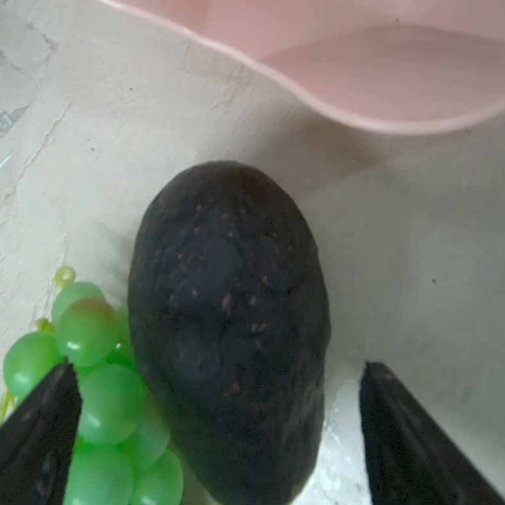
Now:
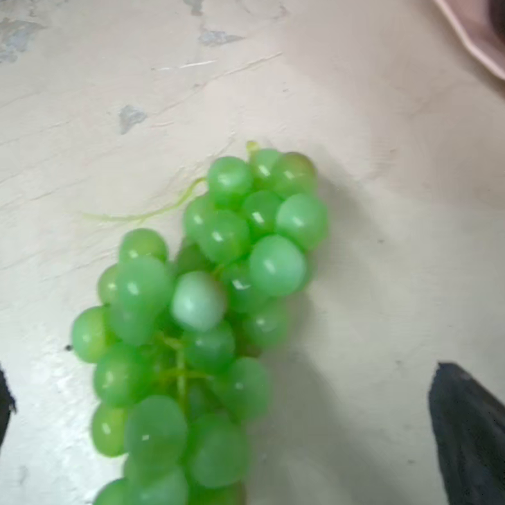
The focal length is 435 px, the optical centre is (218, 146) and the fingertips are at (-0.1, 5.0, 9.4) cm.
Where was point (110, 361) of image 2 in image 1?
out of view
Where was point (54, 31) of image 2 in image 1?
out of view
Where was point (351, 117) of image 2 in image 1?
[171, 143]
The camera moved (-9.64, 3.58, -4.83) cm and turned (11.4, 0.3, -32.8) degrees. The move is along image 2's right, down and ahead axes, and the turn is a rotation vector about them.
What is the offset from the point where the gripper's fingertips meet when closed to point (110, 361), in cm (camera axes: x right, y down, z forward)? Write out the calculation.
Same point in image 1: out of view, so can't triangulate
Depth by eye ≈ 14.3 cm
Right of the camera ≈ -3.6 cm
Down from the camera ≈ 6.6 cm
Offset = (right, down, depth) - fingertips = (-3.6, 6.6, 14.3) - (-0.1, 5.0, 9.4) = (-3.5, 1.6, 4.9) cm
Between the fingers? no
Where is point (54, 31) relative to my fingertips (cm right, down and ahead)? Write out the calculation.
Same point in image 1: out of view, so can't triangulate
Depth by eye ≈ 29.2 cm
Right of the camera ≈ -11.0 cm
Down from the camera ≈ -7.3 cm
Offset = (right, down, depth) - fingertips = (-11.0, -7.3, 29.2) - (-0.1, 5.0, 9.4) = (-10.9, -12.3, 19.8) cm
Between the fingers? no
